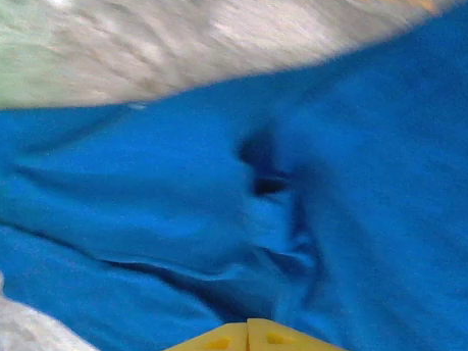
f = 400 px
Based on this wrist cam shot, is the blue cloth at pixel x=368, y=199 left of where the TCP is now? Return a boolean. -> false
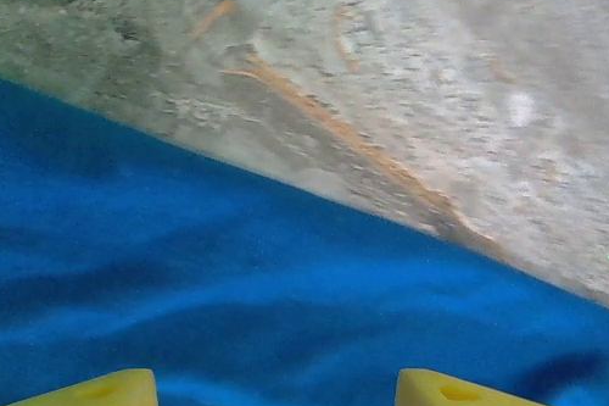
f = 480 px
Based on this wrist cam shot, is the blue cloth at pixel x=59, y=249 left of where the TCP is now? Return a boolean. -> true
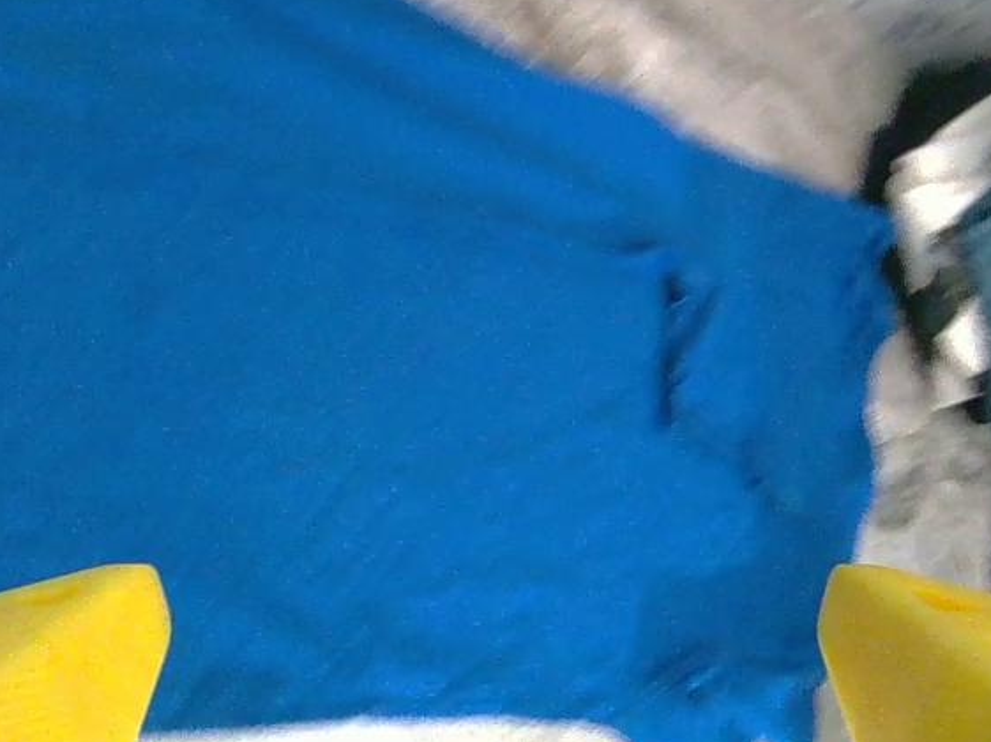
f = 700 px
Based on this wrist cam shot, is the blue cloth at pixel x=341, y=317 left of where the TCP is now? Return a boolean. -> true
